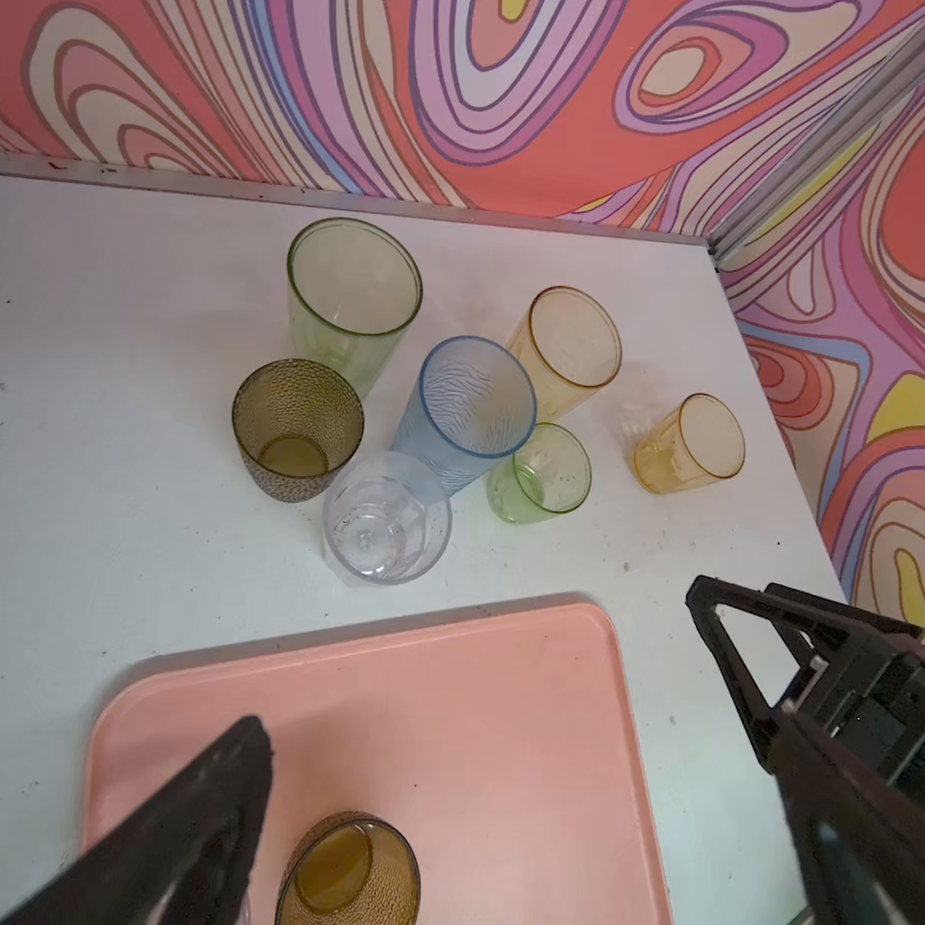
Does the dimpled olive-brown tumbler at (354, 869) appear on the left or right relative to the tool tip?
left
if the hand moves 5.6 centimetres straight ahead, does it still fall short of the dimpled olive-brown tumbler at (354, 869)
Write 1 for yes and 0 for no.
1
How far is the pink tray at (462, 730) beyond where the jaws currently end, along the gripper axis?
20.6 centimetres
Using the camera on my hand, how far up or down is the dimpled olive-brown tumbler at (354, 869) from where I point?
down 28.9 centimetres
Looking at the gripper, is the pink tray off to its left or its right?
left
